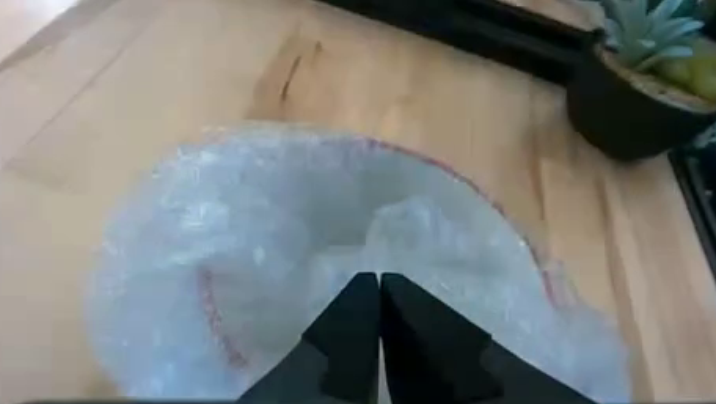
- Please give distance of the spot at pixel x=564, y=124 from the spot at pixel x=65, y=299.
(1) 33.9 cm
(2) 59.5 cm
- 1
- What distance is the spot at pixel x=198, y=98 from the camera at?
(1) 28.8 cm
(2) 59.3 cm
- 1
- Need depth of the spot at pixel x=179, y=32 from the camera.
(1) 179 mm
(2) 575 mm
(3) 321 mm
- 3
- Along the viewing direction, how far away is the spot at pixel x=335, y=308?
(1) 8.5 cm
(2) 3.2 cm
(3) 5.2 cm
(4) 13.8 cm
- 1
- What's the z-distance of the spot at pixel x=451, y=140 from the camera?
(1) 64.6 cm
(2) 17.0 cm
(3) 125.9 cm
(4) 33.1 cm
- 4
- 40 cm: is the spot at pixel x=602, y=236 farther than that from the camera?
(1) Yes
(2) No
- 2
